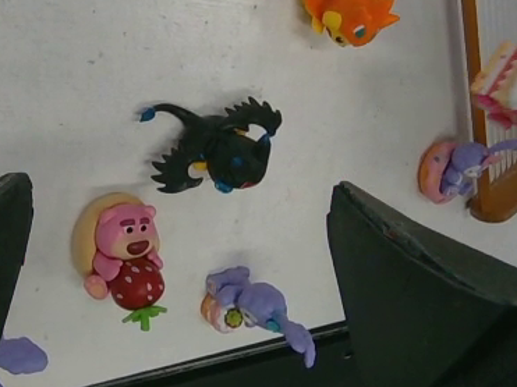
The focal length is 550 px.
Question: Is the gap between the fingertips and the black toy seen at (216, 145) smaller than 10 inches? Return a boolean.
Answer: true

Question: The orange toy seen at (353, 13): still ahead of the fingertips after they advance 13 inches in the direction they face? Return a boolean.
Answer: false

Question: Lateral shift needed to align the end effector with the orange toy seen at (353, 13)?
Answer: 4.1 inches right.

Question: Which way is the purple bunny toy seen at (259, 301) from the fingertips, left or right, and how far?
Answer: I'd say 1.8 inches right.

